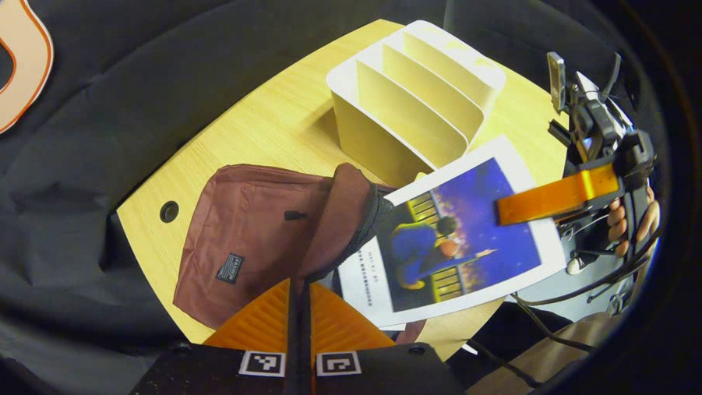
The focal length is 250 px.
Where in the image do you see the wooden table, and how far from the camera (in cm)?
(261, 125), 54.1 cm

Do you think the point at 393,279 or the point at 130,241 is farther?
the point at 130,241

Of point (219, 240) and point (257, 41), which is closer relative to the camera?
point (219, 240)

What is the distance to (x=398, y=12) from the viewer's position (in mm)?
702

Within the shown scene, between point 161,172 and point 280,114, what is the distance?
1.126ft

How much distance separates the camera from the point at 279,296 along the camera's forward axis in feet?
0.40

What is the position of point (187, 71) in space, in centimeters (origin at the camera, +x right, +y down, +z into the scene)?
(-29.2, -27.4, 33.6)

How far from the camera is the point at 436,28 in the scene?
16.52 inches

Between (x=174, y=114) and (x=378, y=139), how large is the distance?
410mm

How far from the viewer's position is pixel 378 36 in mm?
708

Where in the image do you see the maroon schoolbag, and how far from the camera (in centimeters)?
[254,227], 35.6 centimeters

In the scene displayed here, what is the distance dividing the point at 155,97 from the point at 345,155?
0.40m

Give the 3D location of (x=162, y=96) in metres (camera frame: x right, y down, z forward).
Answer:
(-0.341, -0.217, 0.330)

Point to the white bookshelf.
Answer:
(417, 94)

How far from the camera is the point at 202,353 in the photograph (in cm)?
5.9

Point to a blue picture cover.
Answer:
[456, 244]

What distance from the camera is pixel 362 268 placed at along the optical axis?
0.19 meters

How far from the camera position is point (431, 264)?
0.17 meters

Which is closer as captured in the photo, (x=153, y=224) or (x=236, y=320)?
(x=236, y=320)

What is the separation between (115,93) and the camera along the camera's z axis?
234 millimetres

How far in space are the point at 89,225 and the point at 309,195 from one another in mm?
529
